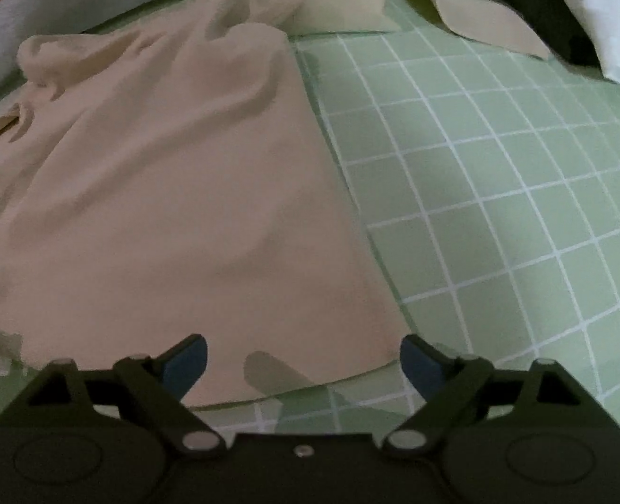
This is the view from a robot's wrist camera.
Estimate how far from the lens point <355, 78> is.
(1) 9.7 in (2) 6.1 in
(1) 9.7 in

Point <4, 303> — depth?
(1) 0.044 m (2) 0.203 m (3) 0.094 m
(2) 0.203 m

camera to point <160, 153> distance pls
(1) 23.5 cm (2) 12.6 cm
(1) 23.5 cm

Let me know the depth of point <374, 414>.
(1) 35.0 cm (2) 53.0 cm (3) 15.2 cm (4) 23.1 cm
(3) 15.2 cm

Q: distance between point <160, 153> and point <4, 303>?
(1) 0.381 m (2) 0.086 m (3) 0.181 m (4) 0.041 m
(3) 0.181 m

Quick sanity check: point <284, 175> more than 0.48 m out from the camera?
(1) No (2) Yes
(1) No

